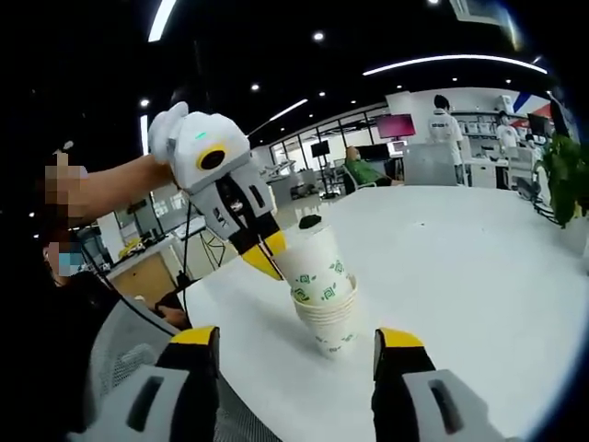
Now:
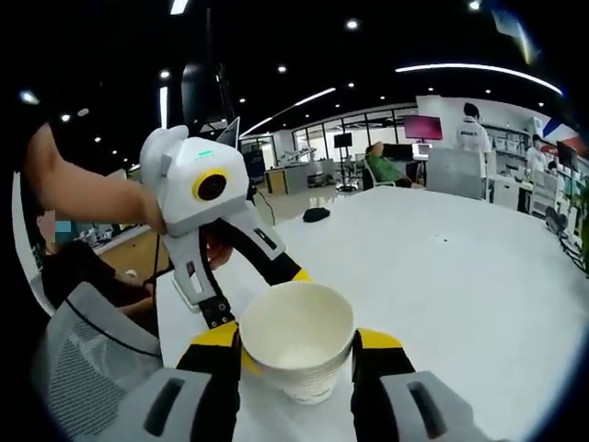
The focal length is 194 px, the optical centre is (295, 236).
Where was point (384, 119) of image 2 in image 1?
[357, 122]
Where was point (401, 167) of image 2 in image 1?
[379, 166]
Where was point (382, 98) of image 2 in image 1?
[353, 102]
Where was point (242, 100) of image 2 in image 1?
hidden
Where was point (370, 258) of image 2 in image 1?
[362, 246]
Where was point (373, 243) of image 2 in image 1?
[362, 235]
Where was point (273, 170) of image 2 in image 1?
hidden
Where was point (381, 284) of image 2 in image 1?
[374, 263]
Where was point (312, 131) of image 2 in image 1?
[289, 143]
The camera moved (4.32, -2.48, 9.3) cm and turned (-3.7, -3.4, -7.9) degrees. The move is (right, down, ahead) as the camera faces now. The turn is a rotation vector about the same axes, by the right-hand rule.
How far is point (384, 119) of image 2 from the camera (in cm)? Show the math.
Match in image 1: (357, 122)
Lens distortion: too large to triangulate
Estimated depth ≈ 425.5 cm
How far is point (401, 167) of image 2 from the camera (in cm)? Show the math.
Match in image 1: (379, 166)
Lens distortion: too large to triangulate
Estimated depth ≈ 364.7 cm
